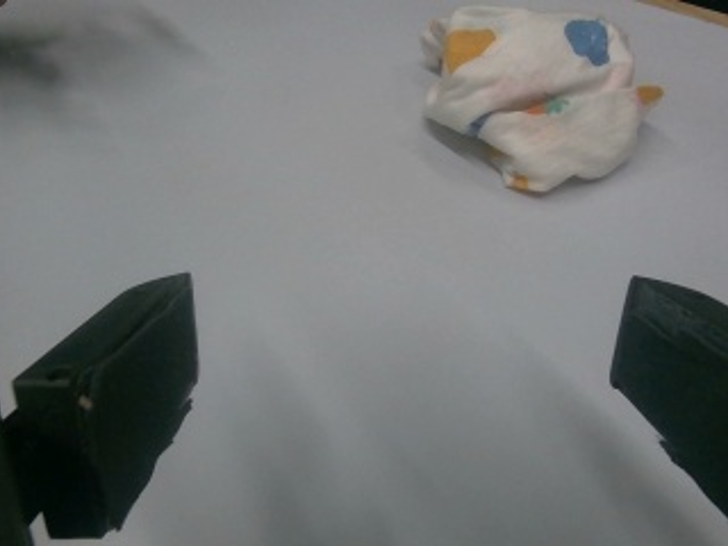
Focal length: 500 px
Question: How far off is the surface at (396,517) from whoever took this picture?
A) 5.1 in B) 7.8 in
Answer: A

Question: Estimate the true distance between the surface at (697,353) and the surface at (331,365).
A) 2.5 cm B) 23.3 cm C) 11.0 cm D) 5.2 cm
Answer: C

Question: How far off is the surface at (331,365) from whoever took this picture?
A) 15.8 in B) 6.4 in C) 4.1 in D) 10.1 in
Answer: B

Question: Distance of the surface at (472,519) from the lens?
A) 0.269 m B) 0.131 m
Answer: B

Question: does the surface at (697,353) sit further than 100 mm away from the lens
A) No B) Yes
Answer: A

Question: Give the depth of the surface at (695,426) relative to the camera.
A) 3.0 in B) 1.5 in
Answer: A

